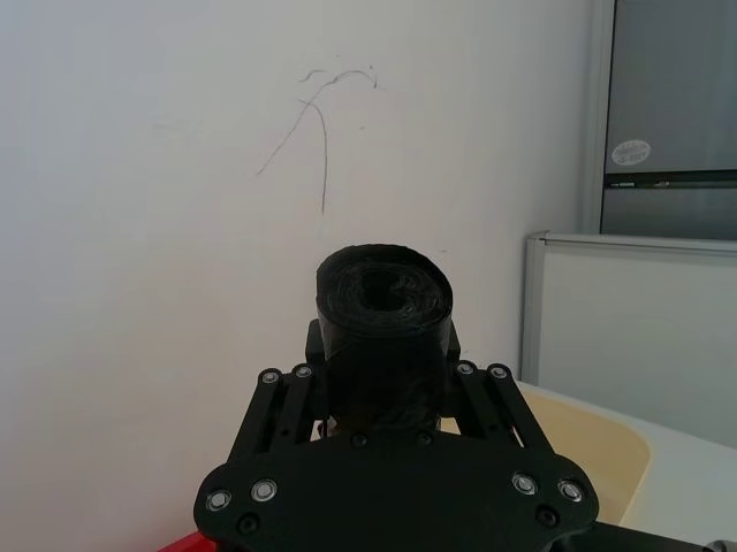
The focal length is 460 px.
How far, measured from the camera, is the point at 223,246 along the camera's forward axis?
0.373 m

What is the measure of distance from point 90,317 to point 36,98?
0.474 feet

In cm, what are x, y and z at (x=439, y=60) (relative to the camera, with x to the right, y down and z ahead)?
(8.0, -24.3, 50.2)

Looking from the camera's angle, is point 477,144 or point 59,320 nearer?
point 59,320

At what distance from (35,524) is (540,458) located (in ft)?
1.179

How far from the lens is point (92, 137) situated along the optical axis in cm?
29.3

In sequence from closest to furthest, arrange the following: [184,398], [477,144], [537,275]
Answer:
[184,398] < [477,144] < [537,275]

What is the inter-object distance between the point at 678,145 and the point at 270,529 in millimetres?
994

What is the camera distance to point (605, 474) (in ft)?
1.595

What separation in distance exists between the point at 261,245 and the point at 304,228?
0.046 meters

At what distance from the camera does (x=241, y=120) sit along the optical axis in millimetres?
358

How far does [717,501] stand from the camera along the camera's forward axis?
0.490m

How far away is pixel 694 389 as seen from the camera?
64.1 cm

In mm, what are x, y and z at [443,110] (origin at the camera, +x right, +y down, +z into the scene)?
(89, -194, 524)

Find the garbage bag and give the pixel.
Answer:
(384,306)

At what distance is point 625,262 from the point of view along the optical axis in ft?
2.168

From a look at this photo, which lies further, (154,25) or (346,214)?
(346,214)

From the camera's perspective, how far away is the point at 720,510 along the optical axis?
1.575 feet
